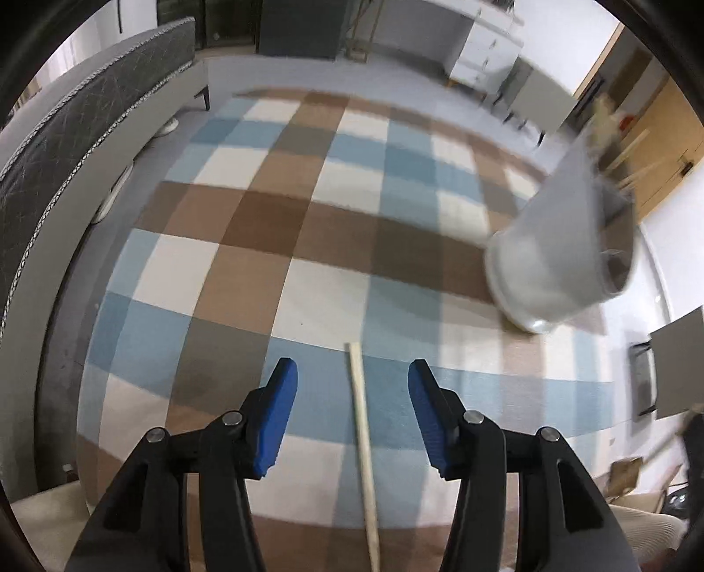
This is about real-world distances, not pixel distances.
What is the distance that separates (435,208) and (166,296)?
0.258 meters

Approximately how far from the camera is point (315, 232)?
21.9 cm

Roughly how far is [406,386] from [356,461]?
0.207ft

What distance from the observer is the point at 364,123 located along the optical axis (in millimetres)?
300

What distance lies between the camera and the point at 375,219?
0.235 metres

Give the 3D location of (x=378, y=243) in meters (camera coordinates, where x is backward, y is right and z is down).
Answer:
(-0.225, 0.023, -0.047)

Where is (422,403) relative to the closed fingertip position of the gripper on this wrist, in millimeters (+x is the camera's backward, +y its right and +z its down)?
(37, 27, 4)

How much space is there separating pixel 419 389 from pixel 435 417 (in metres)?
0.020

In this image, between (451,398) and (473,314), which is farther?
(473,314)

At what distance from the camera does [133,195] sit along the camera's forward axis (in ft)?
1.888

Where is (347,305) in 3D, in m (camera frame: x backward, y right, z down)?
(-0.199, -0.003, 0.004)

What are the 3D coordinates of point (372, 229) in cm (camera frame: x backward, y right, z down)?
(-23.1, 1.8, -6.2)

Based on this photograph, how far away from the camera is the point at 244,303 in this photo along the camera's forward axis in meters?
0.185

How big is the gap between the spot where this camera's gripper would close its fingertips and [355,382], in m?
0.051

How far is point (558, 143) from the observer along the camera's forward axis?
57.03 inches

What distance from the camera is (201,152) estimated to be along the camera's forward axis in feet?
0.772

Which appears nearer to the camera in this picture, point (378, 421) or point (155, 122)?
point (378, 421)

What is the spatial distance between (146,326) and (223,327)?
67mm

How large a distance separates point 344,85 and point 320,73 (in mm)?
196

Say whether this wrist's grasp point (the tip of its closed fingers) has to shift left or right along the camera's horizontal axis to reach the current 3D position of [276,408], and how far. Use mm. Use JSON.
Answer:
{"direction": "left", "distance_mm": 26}

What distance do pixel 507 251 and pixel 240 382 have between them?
0.749 feet

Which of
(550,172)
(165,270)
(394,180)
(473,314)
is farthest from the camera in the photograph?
(550,172)

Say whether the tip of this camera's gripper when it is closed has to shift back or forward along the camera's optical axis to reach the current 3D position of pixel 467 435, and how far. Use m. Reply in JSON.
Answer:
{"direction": "back", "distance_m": 0.061}

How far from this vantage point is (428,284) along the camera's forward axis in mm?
220

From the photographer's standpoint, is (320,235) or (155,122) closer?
(320,235)

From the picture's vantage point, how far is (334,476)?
151 mm

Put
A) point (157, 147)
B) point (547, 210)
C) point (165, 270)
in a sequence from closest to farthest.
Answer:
point (547, 210), point (165, 270), point (157, 147)
